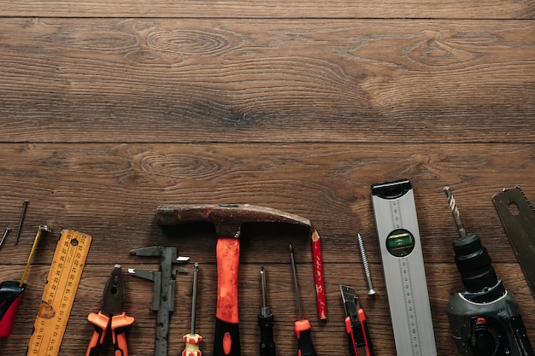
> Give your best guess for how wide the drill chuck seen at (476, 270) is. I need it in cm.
4.3
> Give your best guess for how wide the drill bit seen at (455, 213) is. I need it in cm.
0.9
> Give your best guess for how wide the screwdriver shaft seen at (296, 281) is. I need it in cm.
0.5
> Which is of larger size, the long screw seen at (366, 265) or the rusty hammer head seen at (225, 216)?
rusty hammer head
